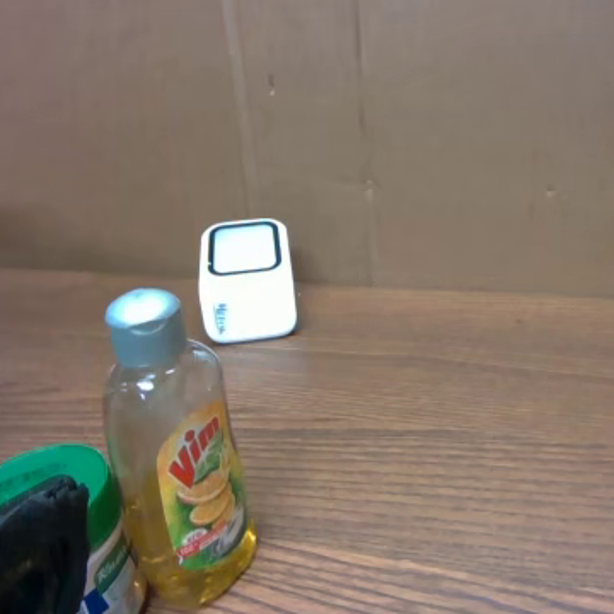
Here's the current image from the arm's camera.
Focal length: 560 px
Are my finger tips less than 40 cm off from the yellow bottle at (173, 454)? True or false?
true
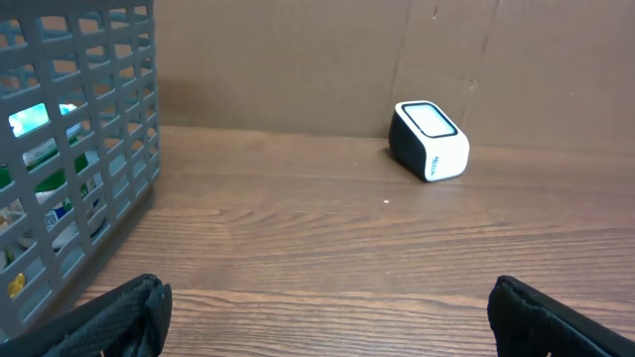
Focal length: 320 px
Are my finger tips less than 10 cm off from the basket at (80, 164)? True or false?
false
